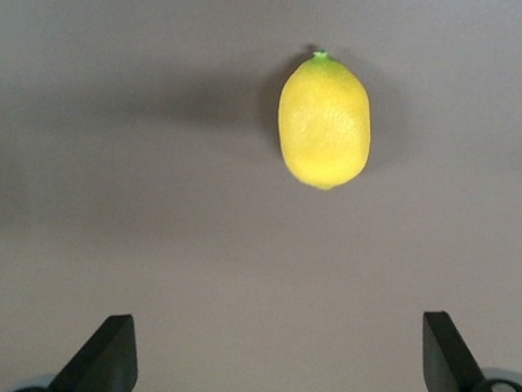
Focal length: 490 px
How much does the lemon seen at x=322, y=120 measure along its longest side? Give it in metres. Reply in plain English.
Answer: I'd say 0.090 m.
How wide is the lemon seen at x=322, y=120 where the fingers would close on it? Give it in metres. Reply in plain English.
Answer: roughly 0.059 m
Depth to the lemon seen at x=322, y=120, please. Give it in metres. Reply in plain English.
Answer: Depth: 0.293 m.
